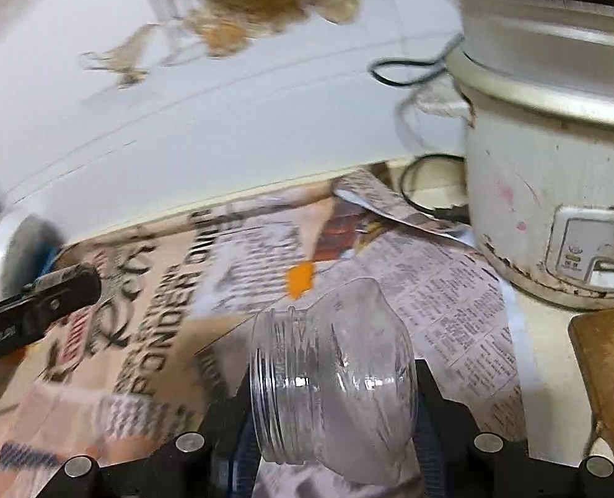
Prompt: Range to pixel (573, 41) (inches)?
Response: 6.1

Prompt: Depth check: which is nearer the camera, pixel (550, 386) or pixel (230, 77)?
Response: pixel (550, 386)

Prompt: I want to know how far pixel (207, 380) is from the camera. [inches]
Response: 14.2

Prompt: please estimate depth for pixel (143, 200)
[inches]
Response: 22.6

